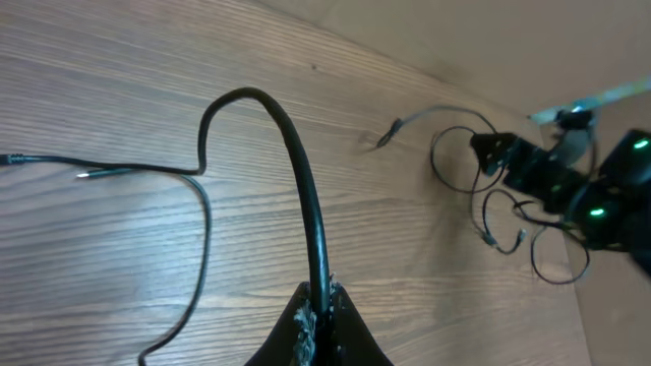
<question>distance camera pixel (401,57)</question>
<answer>59.2 centimeters</answer>
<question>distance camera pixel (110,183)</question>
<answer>30.0 centimeters</answer>
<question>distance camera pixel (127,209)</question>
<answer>30.3 centimeters</answer>
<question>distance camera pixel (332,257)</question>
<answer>42.0 centimeters</answer>
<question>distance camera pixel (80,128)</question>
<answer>29.6 centimeters</answer>
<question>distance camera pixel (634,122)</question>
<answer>74.1 centimeters</answer>
